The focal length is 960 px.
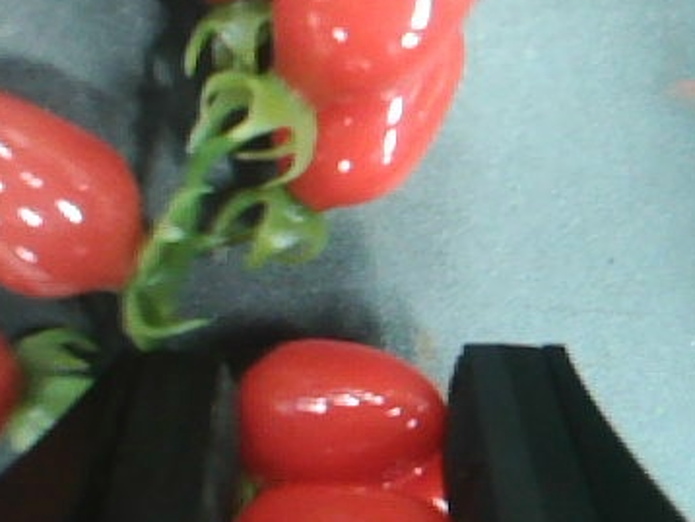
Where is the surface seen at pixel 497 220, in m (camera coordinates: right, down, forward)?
(0.022, -0.006, 0.140)

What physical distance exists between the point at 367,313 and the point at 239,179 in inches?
1.20

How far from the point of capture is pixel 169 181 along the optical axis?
12.4 centimetres

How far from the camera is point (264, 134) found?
113 millimetres

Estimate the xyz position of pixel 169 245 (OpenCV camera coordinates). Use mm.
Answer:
(-21, -2, 113)

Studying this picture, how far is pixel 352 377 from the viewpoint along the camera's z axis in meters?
0.11

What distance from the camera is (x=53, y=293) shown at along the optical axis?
0.360ft

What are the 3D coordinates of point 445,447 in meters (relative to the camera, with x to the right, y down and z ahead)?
(0.011, 0.021, 0.111)

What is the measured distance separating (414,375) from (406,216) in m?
0.03

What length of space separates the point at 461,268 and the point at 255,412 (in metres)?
0.04

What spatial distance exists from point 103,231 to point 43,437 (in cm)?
2.4

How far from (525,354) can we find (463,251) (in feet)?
0.11

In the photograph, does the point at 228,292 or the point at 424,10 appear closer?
the point at 424,10

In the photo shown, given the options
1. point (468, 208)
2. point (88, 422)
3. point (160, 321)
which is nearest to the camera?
point (88, 422)

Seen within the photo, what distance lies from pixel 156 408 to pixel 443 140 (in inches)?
2.34

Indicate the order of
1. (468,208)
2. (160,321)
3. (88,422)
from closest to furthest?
(88,422), (160,321), (468,208)

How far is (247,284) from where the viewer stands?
5.20 inches

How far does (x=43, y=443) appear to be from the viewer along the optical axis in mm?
90

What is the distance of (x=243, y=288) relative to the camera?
13.2 cm

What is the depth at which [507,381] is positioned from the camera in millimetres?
101

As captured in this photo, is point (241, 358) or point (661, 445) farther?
point (661, 445)

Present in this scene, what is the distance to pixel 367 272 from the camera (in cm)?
13.6

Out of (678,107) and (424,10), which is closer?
(424,10)
